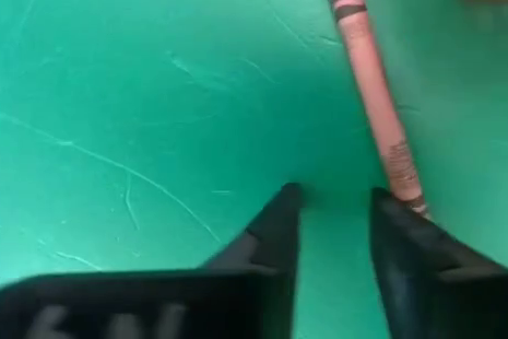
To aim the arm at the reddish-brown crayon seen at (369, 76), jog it one centimetre to the right and four centimetres up.
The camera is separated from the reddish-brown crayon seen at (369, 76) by ten centimetres.
